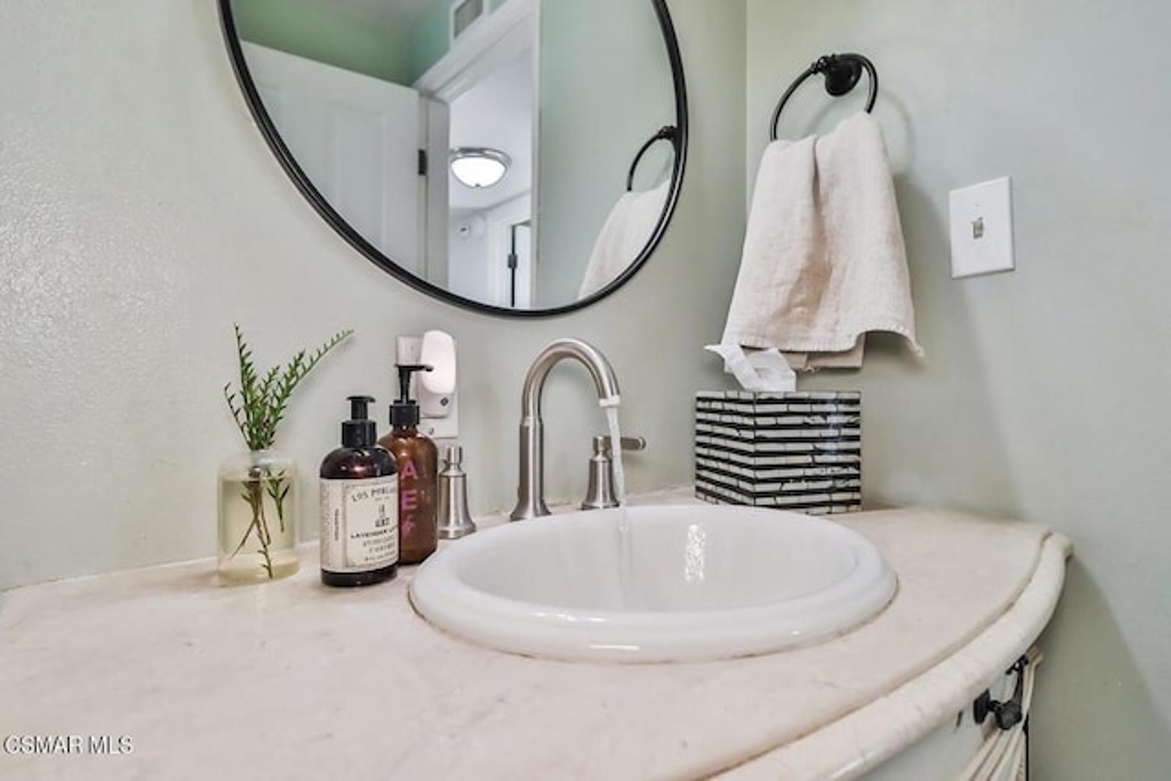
For a 5.7 cm opening, is the black and white striped tissue box narrow enough? Answer: No
What's the distance to the white hand towel at x=824, y=251 from the camera position? No need to be exact. Answer: 85 cm
Can you see whether the black and white striped tissue box or the dark brown soap dispenser bottle at x=414, y=472 is farther from the camera? Answer: The black and white striped tissue box
